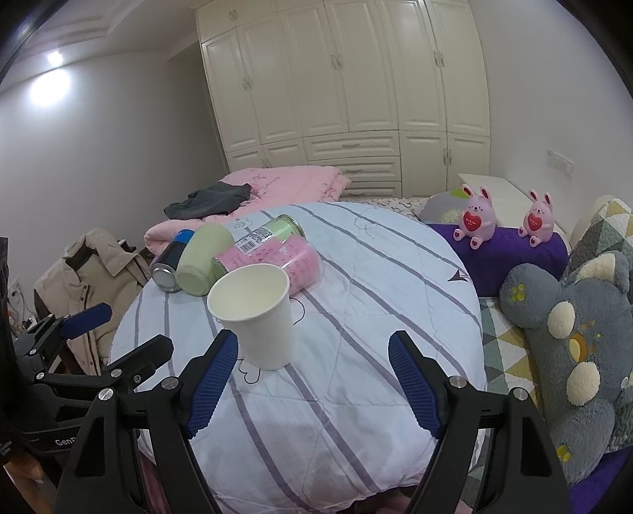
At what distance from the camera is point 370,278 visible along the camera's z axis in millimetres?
312

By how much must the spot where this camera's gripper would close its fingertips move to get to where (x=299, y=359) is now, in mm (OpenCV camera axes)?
(-14, 51, 103)

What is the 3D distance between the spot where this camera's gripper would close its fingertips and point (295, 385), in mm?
106

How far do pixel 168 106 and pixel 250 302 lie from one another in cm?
325.7

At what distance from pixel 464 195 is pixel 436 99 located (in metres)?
0.95

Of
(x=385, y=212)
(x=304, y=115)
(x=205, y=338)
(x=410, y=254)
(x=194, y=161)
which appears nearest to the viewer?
(x=205, y=338)

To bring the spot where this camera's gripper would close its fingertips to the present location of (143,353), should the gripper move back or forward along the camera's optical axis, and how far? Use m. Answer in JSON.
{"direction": "back", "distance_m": 0.019}

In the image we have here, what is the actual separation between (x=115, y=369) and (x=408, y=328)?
0.831ft

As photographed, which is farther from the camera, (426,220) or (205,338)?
(426,220)

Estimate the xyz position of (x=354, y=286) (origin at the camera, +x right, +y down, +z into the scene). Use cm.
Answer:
(5.4, 1.9, 30.7)

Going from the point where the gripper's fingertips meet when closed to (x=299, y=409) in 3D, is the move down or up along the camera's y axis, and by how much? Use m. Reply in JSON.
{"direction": "down", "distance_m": 0.083}

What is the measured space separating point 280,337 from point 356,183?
6.501 feet

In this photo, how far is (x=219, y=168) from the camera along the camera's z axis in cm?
337.7

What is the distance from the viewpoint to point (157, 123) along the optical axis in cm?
202.1

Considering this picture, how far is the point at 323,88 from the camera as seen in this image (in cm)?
152.5

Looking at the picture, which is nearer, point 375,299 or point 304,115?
point 375,299

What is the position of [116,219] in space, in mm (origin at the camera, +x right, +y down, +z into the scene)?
(-1907, -504, 1764)

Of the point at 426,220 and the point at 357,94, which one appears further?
the point at 357,94

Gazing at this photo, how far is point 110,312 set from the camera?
170mm

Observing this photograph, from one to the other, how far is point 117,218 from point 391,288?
8.379 ft

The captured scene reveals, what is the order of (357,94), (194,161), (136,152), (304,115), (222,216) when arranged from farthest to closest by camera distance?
(194,161) > (136,152) > (304,115) > (357,94) > (222,216)

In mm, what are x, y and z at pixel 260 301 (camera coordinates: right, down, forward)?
(-49, 29, 224)

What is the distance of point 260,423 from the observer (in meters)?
0.18

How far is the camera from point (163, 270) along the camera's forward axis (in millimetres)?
341

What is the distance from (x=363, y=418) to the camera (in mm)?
172

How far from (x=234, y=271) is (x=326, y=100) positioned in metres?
1.93

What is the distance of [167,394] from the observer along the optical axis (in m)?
0.06
